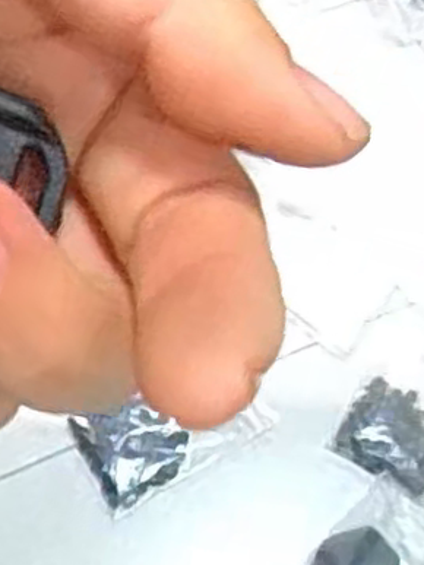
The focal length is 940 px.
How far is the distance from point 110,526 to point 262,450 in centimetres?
9.1

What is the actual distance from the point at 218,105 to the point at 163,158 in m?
0.01

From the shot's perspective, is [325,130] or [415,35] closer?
[325,130]

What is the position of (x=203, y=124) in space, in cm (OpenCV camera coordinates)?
(-0.1, -1.9, 11.0)

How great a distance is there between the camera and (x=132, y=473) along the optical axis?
20.86 inches

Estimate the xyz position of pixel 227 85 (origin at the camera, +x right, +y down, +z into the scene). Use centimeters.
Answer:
(0.2, -2.2, 10.4)

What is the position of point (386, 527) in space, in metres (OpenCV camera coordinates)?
(0.092, 0.127, 0.511)

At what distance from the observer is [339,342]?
22.58 inches

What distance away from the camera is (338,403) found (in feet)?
1.81

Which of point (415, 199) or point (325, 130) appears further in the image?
point (415, 199)

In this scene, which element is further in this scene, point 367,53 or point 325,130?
point 367,53

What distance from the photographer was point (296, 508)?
1.705ft

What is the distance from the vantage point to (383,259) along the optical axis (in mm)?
593

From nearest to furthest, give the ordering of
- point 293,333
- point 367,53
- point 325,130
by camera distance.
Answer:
point 325,130
point 293,333
point 367,53

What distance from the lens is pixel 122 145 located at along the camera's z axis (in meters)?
0.12

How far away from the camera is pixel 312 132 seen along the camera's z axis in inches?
4.14

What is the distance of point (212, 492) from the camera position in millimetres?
528

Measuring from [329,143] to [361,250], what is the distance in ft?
1.63

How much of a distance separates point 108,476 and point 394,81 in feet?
1.10

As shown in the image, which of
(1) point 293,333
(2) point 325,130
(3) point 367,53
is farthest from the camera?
(3) point 367,53

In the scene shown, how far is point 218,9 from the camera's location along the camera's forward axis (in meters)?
0.10

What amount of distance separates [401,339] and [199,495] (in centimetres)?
15.1

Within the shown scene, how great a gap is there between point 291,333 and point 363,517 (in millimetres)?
113
